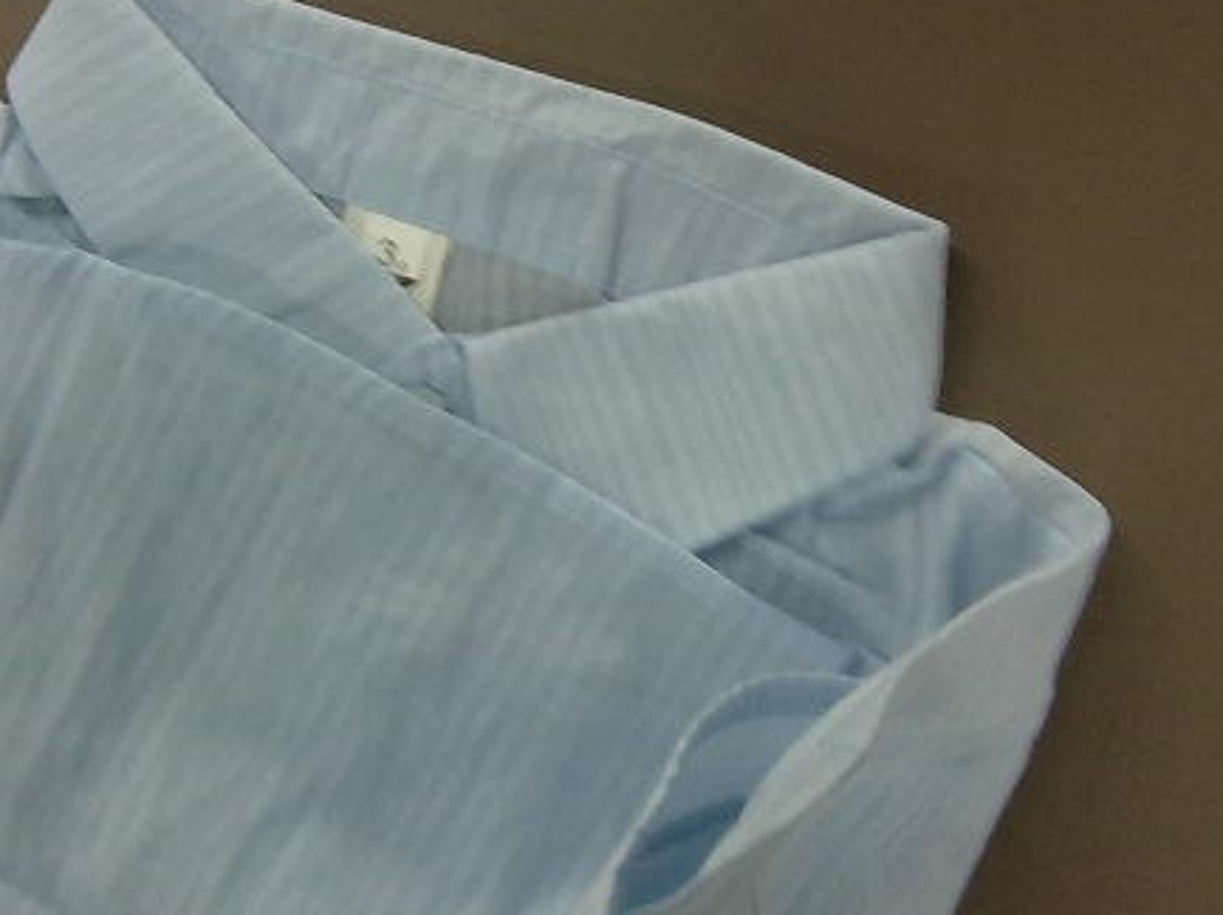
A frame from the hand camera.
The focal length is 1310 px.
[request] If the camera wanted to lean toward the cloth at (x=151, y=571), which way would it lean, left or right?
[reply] left
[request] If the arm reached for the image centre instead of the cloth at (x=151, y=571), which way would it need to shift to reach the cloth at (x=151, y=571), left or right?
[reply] left
